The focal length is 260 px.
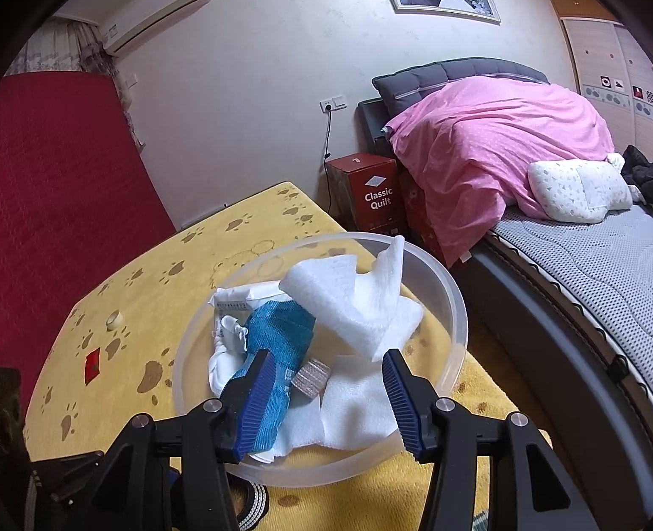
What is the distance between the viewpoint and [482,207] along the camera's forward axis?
30.57 inches

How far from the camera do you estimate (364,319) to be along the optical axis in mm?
140

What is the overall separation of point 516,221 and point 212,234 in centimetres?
95.6

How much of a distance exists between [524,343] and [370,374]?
791 millimetres

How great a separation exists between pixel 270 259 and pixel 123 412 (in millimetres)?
241

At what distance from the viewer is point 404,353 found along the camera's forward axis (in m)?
0.173

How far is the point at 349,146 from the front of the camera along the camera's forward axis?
67.02 inches

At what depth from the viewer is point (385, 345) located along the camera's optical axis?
150 millimetres

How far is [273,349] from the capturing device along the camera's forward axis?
153 millimetres

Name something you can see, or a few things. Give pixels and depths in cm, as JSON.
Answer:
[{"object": "small beige roll", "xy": [313, 377], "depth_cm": 14.6}]

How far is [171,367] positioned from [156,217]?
5.597ft

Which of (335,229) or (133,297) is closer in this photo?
(335,229)

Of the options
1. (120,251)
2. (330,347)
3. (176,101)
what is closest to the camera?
(330,347)

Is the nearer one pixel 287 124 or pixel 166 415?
pixel 166 415

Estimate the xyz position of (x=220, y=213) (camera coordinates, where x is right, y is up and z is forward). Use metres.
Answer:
(-0.255, 0.129, 0.591)

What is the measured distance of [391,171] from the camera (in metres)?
1.312

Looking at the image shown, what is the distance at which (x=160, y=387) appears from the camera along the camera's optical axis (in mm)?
201

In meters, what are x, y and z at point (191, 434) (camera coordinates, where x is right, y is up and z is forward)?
(-0.040, -0.048, 0.057)
